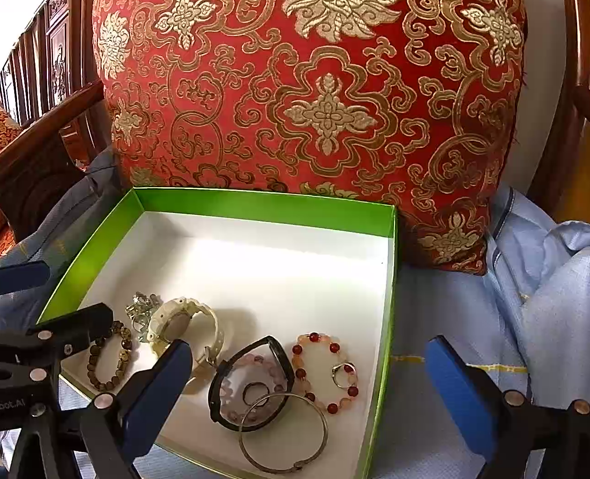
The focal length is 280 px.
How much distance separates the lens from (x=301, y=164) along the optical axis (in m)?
0.211

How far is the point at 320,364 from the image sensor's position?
19.7 centimetres

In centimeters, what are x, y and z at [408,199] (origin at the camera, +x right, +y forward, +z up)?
(8.4, 19.8, 3.1)

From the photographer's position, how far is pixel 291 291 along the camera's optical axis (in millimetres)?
247

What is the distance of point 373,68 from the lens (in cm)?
14.5

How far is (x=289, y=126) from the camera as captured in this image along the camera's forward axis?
192 mm

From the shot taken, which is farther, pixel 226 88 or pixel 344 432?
pixel 226 88

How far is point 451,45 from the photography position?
0.120 metres

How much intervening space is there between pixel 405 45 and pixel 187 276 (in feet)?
0.890

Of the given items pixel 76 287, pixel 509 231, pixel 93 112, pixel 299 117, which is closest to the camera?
pixel 299 117

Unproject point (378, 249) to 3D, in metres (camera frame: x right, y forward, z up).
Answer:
(0.072, 0.236, -0.008)

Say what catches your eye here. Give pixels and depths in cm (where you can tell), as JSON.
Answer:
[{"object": "black watch", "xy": [251, 383], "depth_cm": 19.2}, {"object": "blue cloth", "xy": [568, 305]}, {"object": "small ring", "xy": [343, 374]}, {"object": "cream watch", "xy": [182, 324], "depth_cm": 21.5}, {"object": "white floor", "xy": [330, 282], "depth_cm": 24.8}, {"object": "metal bangle", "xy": [285, 434]}]

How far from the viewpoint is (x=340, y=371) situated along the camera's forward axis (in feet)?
0.625

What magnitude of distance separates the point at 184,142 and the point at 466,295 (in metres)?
0.297

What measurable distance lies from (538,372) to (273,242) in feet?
0.869

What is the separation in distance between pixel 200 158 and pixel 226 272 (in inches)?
4.41

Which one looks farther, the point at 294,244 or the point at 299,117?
the point at 294,244

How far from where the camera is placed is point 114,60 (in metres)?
0.198
